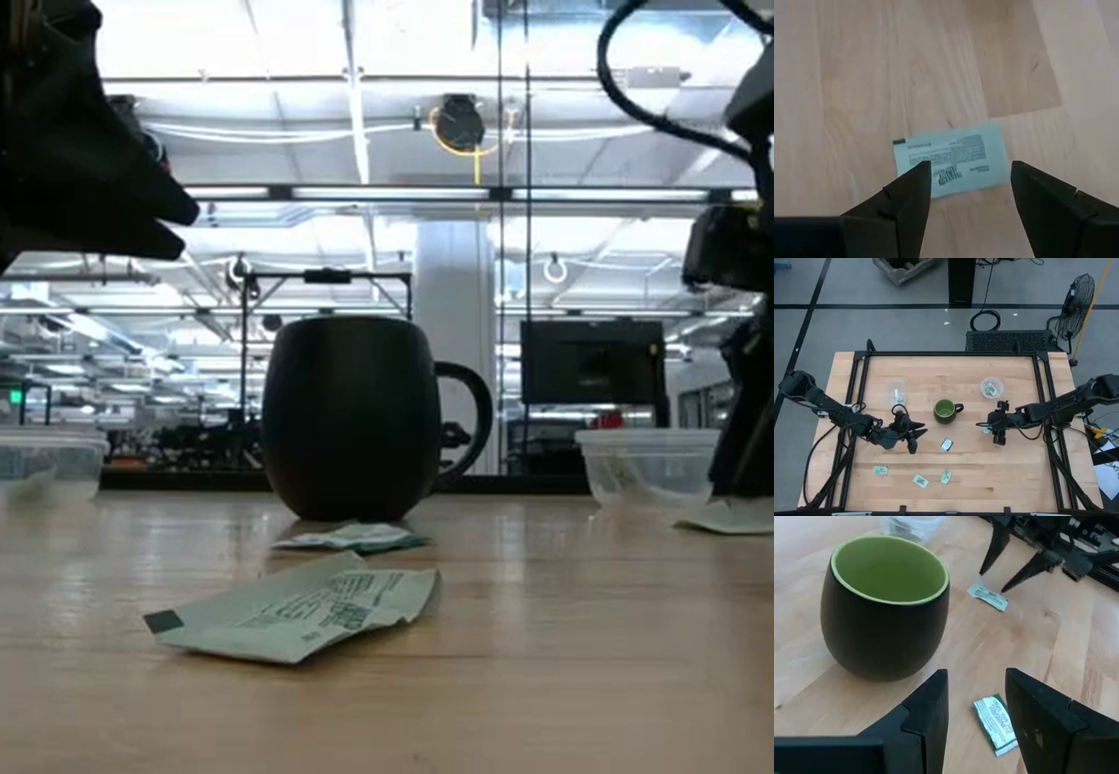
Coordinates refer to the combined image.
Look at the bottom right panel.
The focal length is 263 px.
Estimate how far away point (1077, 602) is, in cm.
45.8
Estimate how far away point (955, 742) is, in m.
0.226
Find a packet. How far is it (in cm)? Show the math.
Position in the image: (996, 720)
Endpoints: (985, 697), (1007, 751)
Size in the image = sqrt((1007 - 985)^2 + (751 - 697)^2) = 58 px
Physical size: about 5.3 cm
Distance from the camera = focal length * physical size / size in the image = 263 * 5.3 / 58 = 24.0 cm
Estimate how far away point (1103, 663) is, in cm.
36.4
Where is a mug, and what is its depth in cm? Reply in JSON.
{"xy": [888, 604], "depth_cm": 16.6}
